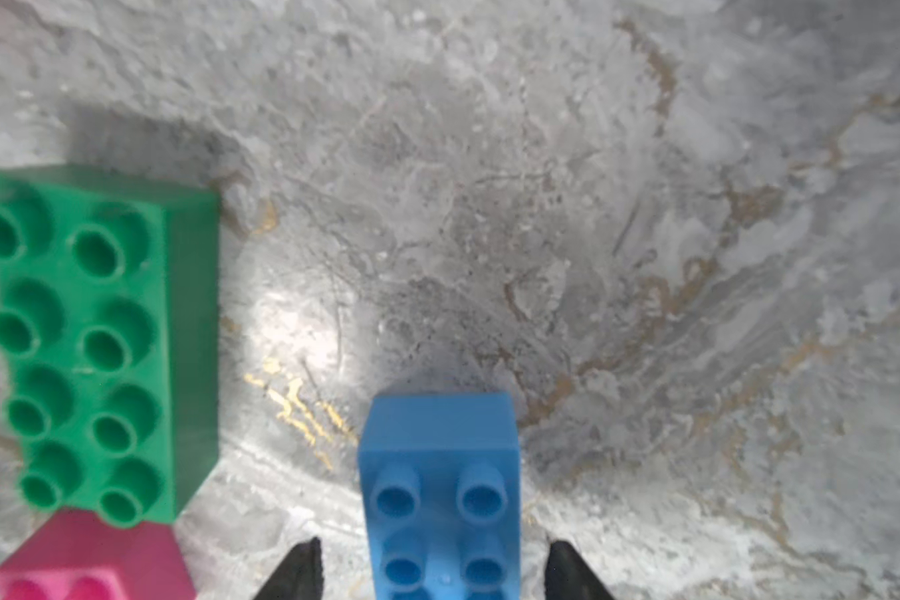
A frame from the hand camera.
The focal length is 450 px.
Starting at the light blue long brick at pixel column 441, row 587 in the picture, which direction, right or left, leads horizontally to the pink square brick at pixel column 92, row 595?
Left

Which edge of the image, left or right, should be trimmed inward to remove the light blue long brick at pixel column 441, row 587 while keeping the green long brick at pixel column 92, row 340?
Right

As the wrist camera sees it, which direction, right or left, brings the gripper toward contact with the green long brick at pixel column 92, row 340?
Left

